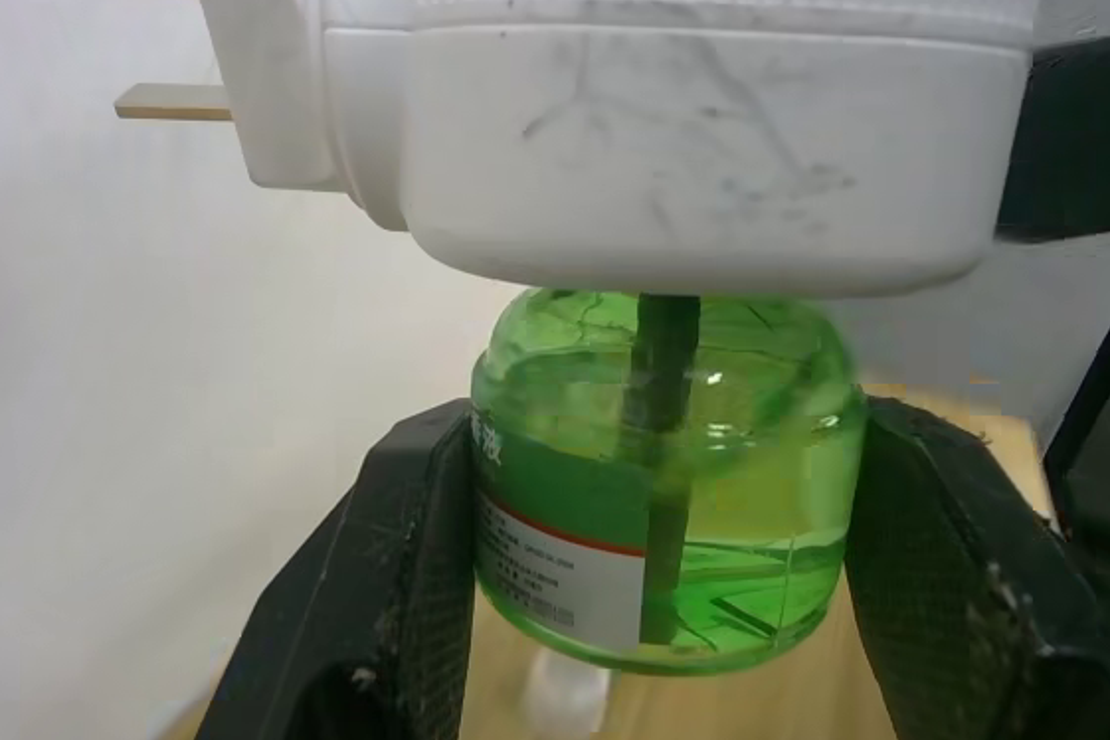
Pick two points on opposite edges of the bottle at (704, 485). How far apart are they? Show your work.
Actual size ~ 3.8 cm
Edge pixels: (475, 476), (852, 492)
Size in pixels = sqrt((852 - 475)**2 + (492 - 476)**2) = 377 px
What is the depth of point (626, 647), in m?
0.07
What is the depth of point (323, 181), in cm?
6.9
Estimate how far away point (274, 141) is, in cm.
6.7
